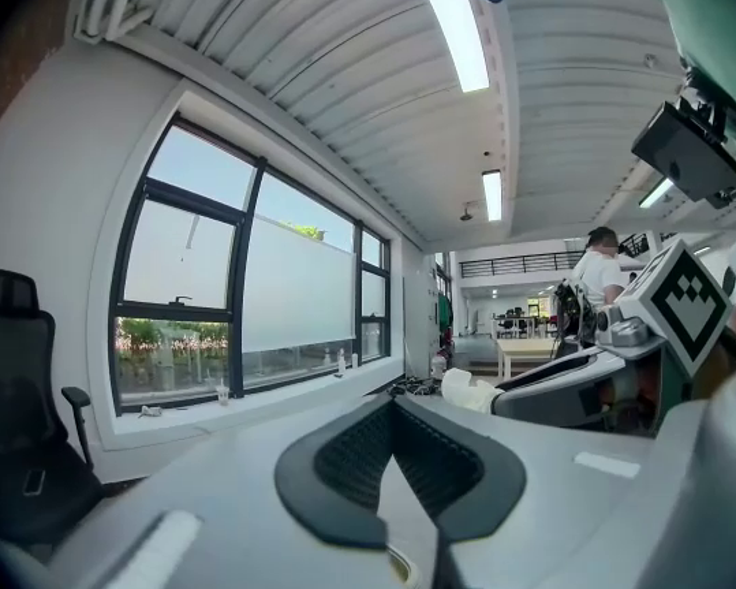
1. Where along the depth axis is point (496, 135), counting from the camera? Write numbers in words.
one hundred fifty-eight centimetres
2. Where along the depth axis is point (310, 278), counting from the camera? Write numbers in words.
two hundred thirty-six centimetres
3. Where along the depth axis is point (373, 145), counting from the camera? Write numbers in words.
one hundred ninety-nine centimetres
4. Where along the depth axis is point (481, 233), counting from the camera? Write numbers in words.
three hundred eighty-seven centimetres
5. Where along the depth axis is point (522, 211), counting from the camera? Write numbers in words.
two hundred eighty-five centimetres
6. Where along the depth axis is point (352, 343), counting from the camera? Write numbers in words.
two hundred ninety centimetres
7. From this vantage point, how far off is point (460, 116)? Write numbers in words.
one hundred forty-seven centimetres
8. Roughly how far is point (496, 135) from point (373, 145) in the actual scene? Write numbers in words.
one hundred thirty-two centimetres
